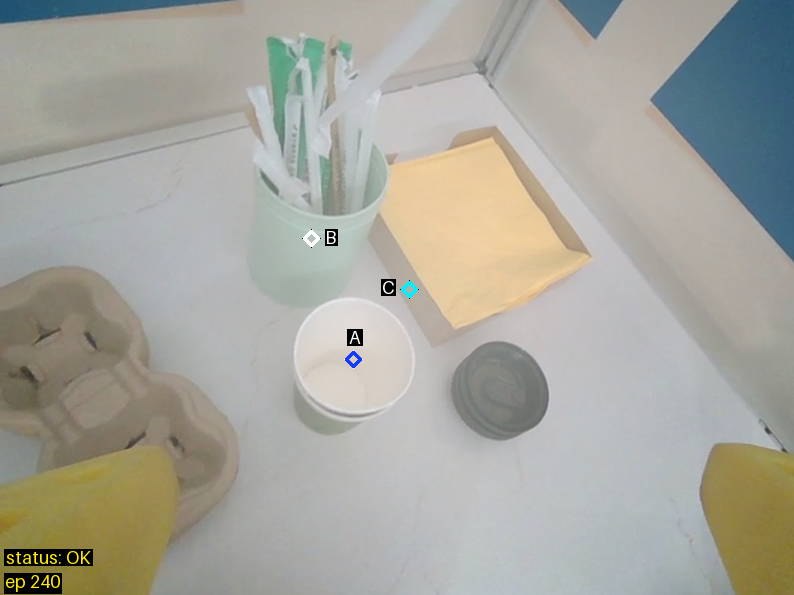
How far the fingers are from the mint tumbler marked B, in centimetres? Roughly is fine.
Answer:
34 cm.
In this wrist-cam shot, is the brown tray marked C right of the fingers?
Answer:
Nope.
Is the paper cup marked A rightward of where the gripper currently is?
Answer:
Nope.
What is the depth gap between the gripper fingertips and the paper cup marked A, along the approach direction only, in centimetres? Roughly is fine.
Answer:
32 cm.
